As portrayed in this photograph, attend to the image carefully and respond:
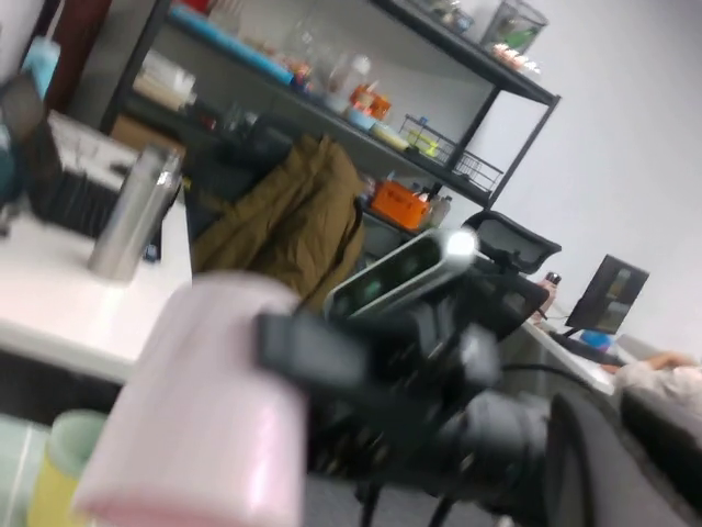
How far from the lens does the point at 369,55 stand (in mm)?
2827

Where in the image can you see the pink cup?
(210, 407)

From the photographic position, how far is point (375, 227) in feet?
9.410

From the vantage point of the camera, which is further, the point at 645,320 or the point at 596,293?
the point at 645,320

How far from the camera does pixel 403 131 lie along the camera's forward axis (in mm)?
2849

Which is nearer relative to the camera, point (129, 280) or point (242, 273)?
point (129, 280)

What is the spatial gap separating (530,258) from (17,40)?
1894 millimetres

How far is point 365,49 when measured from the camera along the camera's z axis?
281.6 centimetres

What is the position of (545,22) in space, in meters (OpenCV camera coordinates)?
(0.844, -1.092, 2.961)

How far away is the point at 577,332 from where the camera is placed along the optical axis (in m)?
3.092

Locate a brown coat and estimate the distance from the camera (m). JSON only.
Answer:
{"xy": [297, 220], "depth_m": 1.820}

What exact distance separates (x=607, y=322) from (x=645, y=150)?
1.000 meters

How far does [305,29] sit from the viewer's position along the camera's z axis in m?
2.700

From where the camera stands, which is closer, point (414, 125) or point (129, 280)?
point (129, 280)

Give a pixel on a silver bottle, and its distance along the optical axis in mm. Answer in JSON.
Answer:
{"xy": [133, 214], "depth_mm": 1130}

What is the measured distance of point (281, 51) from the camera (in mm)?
2669

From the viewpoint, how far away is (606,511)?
79 mm

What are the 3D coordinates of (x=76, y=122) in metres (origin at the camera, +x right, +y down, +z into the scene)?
(-1.074, -0.573, 2.603)

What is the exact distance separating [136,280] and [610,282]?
2.342 metres

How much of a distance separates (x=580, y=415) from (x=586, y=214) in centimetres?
359.5
